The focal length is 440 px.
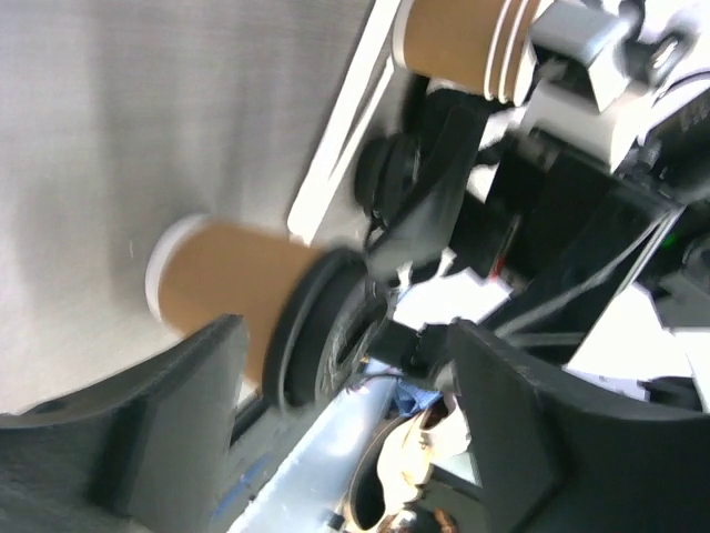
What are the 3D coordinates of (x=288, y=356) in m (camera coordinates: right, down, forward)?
(-0.028, 0.036, 0.181)

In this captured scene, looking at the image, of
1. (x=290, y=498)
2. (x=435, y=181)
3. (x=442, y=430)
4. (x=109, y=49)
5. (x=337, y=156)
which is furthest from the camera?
(x=442, y=430)

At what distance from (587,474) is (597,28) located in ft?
0.618

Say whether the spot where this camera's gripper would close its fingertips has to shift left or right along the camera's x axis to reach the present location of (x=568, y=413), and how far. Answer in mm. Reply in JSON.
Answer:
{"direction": "right", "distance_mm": 37}

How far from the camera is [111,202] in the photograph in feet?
0.609

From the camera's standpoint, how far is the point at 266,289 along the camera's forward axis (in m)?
0.186

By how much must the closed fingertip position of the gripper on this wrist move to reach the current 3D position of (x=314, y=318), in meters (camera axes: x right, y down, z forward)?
(-0.014, 0.002, 0.034)

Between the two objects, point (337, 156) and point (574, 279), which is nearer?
point (574, 279)

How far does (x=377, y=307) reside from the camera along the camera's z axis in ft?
0.736

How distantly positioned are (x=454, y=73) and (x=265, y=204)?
209mm

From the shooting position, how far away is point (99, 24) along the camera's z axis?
15.6 centimetres

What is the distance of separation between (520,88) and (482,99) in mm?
101

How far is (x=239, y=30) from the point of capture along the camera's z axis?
0.218 m

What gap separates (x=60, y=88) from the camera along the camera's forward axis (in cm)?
15.2

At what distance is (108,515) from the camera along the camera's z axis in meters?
0.069

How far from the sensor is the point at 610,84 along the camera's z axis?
0.636 feet

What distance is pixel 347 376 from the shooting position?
22.5 cm

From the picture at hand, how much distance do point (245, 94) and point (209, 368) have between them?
0.178m

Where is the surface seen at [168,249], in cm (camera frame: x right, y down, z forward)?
(-9.4, -1.0, 21.7)

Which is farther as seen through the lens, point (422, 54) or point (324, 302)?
point (422, 54)

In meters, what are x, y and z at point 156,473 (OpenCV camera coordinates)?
(-0.037, 0.038, 0.081)

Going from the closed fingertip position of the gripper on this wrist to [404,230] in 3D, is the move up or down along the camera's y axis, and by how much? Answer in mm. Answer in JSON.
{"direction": "up", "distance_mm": 41}

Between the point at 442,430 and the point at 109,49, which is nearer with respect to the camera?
the point at 109,49

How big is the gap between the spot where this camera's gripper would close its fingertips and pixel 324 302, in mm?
37

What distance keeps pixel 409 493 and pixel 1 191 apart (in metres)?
1.053

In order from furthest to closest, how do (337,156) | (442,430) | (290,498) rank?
(442,430) > (290,498) > (337,156)

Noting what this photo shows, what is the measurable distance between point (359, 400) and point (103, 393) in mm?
687
